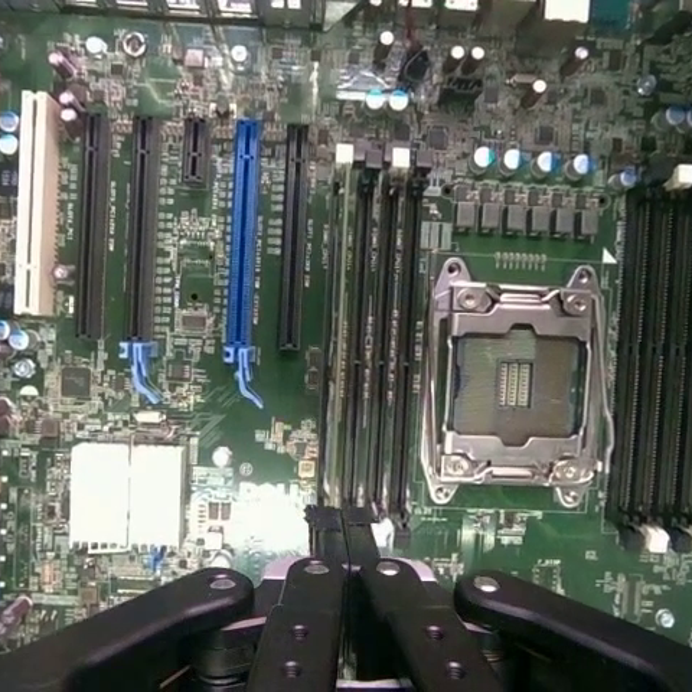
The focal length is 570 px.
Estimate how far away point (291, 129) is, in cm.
22.4
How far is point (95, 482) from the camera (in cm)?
22.7
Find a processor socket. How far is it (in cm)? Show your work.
Pixel: (515, 395)
Endpoints: (515, 483), (522, 285)
Size in pixels = sqrt((522 - 515)^2 + (483 - 285)^2) = 198 px
Real size: about 8.2 cm
Distance = focal length * real size / size in pixels = 570 * 8.2 / 198 = 23.6 cm
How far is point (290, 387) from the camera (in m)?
0.237
